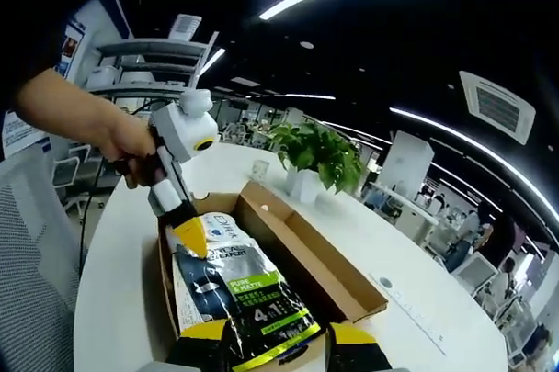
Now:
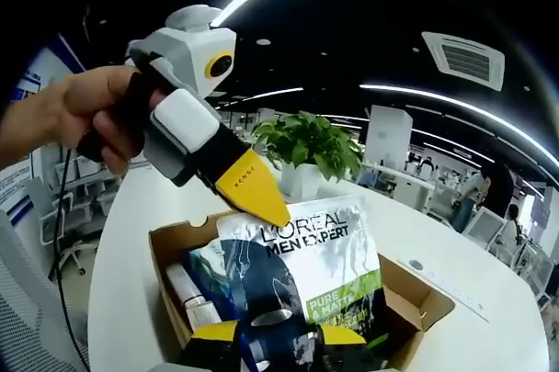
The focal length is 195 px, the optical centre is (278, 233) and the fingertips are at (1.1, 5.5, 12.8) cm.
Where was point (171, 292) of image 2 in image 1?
[164, 245]
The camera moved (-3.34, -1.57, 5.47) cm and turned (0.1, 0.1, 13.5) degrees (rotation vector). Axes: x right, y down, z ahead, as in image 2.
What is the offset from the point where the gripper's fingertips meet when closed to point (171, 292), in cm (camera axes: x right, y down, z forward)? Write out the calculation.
In image 1: (164, 245)
Lens distortion: too large to triangulate
Depth ≈ 22.0 cm
Right of the camera ≈ -14.1 cm
Down from the camera ≈ 7.8 cm
From the fingertips = (right, down, depth) - fingertips = (-14.1, 7.8, 22.0) - (1.1, 5.5, 12.8) = (-15.2, 2.3, 9.2) cm
If I closed now, would that point be between the fingertips? no
